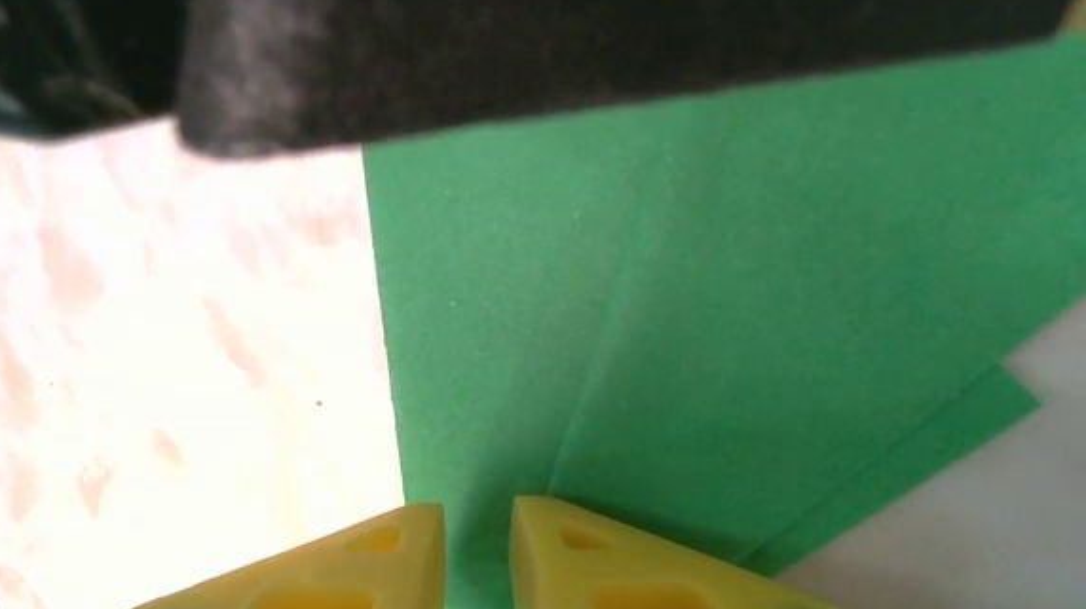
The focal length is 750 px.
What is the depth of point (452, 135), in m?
0.092
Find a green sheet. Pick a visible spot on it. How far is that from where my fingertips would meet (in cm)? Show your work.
Where the fingertips would meet: pixel (484, 538), depth ≈ 9.3 cm
Green sheet: pixel (671, 315), depth ≈ 8.0 cm
Ahead = object depth − fingertip depth = 8.0 − 9.3 = -1.3 cm
Right of the fingertips ≈ 2.0 cm
Down from the fingertips ≈ -2.9 cm
Total distance = √(ahead² + right² + down²) = √((-1.3)² + 2.0² + (-2.9)²) = 3.8 cm
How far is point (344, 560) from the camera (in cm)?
7.4
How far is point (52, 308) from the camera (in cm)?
15.2
